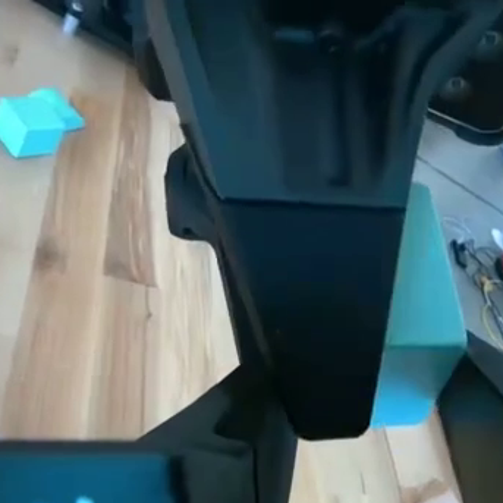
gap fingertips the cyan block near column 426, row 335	3.1 cm
